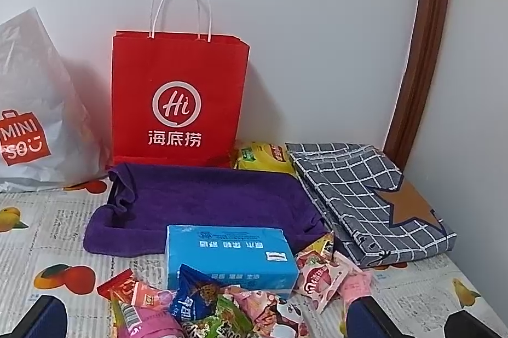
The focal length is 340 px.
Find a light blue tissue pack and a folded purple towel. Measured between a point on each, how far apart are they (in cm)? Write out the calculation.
Light blue tissue pack: at (230, 261), depth ≈ 38.1 cm
Folded purple towel: at (203, 200), depth ≈ 58.9 cm
Gap across the image ≈ 7.8 cm
Depth gap = 58.9 - 38.1 = 20.8 cm
Total distance = √(gap across the image² + depth gap²) = √(7.8² + 20.8²) = 22.2 cm
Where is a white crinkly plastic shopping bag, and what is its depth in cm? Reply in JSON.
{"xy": [17, 108], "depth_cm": 45.9}
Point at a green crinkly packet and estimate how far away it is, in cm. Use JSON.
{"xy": [214, 332], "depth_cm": 31.2}
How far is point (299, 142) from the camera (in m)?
0.768
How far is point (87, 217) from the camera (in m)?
0.516
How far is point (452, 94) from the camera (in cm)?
59.5
